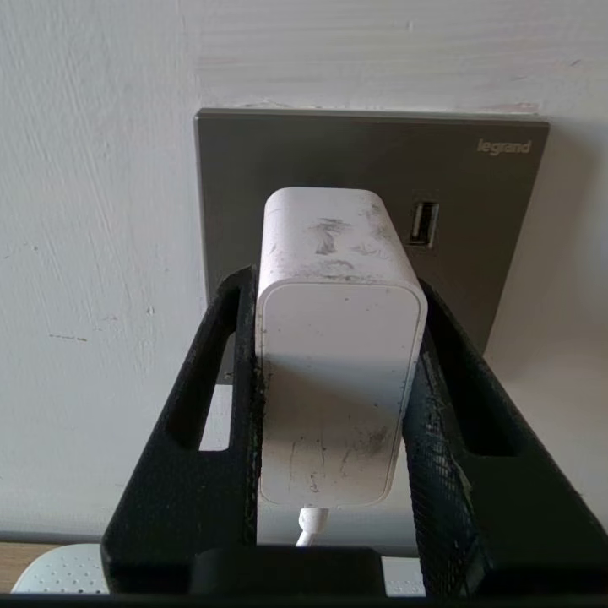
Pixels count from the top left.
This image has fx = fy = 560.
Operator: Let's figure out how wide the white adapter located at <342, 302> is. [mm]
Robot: 29 millimetres.
